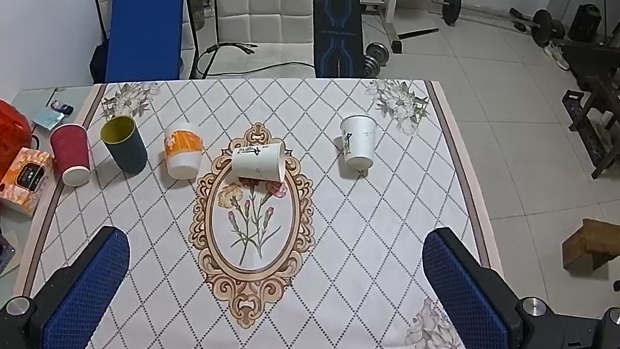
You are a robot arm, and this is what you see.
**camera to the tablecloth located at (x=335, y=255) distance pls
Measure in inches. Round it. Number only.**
22

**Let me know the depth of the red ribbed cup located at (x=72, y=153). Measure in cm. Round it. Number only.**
65

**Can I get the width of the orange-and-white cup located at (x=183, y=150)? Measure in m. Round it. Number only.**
0.07

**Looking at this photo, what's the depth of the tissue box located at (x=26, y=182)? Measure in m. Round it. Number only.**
0.60

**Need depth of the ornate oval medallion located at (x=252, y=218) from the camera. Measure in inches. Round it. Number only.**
24

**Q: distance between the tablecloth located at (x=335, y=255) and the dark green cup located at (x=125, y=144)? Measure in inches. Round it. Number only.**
17

